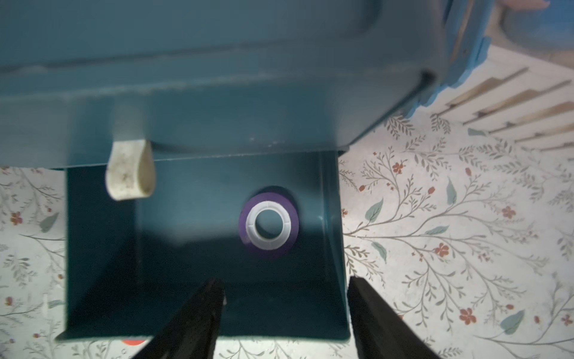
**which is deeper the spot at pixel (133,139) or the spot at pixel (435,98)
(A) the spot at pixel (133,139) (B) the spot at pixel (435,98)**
B

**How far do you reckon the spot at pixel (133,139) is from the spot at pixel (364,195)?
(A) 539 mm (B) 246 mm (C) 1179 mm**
B

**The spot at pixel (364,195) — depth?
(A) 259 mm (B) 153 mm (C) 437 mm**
A

